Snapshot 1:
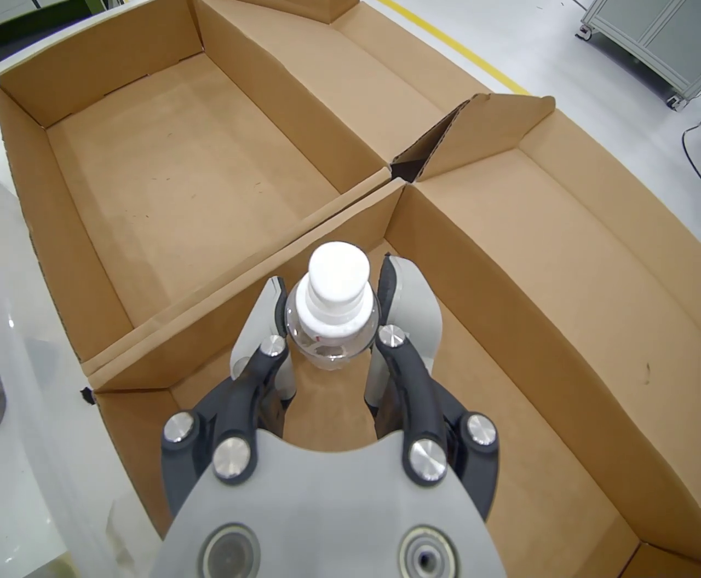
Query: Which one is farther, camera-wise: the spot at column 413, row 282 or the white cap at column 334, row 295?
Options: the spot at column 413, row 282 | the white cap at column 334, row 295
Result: the spot at column 413, row 282
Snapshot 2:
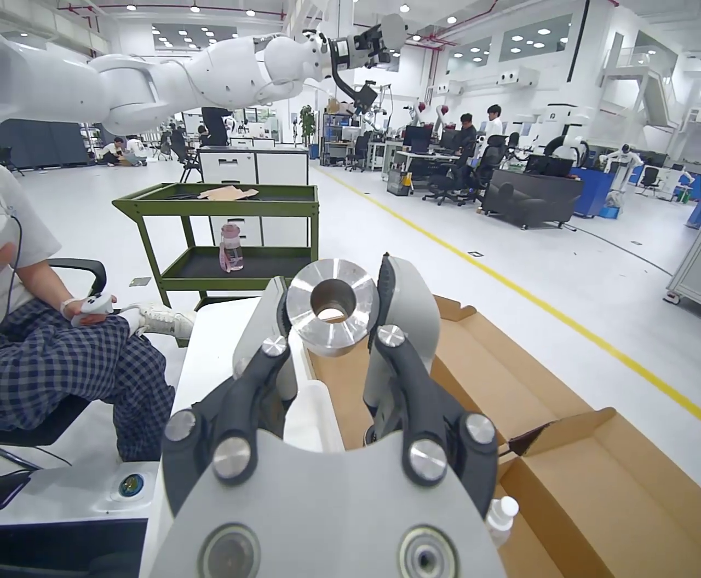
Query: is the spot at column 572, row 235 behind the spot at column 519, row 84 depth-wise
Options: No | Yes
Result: No
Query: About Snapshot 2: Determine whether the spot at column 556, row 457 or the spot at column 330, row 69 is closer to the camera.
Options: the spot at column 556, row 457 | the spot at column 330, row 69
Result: the spot at column 556, row 457
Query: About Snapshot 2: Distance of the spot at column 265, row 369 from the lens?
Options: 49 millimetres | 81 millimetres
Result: 81 millimetres
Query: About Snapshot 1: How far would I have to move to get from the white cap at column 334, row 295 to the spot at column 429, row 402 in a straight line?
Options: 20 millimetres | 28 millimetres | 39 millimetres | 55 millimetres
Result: 39 millimetres
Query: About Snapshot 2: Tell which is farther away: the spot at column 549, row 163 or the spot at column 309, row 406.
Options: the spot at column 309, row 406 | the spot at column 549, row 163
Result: the spot at column 549, row 163
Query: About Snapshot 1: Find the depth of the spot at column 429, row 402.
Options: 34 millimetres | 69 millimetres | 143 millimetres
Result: 69 millimetres
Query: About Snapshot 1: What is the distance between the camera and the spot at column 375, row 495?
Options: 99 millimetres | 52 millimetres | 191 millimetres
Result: 52 millimetres
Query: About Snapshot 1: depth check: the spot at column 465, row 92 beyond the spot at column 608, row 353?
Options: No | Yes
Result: Yes
